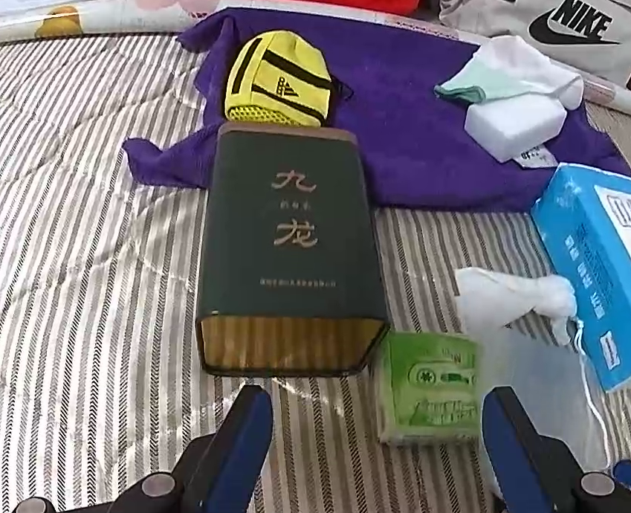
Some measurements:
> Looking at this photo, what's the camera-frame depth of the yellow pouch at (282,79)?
32.0 centimeters
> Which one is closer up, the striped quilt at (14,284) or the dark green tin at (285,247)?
the dark green tin
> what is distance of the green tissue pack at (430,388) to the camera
20.5 centimeters
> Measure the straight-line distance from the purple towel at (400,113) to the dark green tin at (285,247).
22.7 centimeters
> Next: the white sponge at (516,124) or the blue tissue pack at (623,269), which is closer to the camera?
the blue tissue pack
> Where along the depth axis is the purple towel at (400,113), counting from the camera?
36.8 centimeters
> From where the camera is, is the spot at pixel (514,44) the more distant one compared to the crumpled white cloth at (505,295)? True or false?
true
